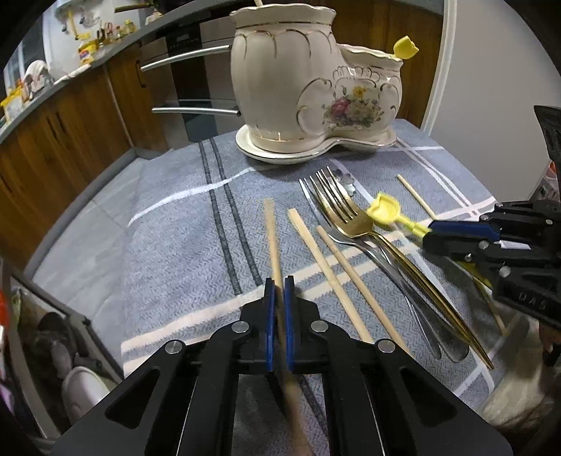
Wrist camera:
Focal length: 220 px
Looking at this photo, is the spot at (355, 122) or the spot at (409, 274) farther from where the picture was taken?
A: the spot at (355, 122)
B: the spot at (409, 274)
A
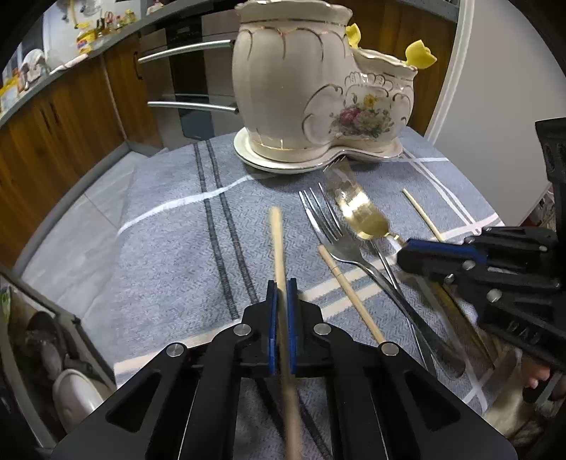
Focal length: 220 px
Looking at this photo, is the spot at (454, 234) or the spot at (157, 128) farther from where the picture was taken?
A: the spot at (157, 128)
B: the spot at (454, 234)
A
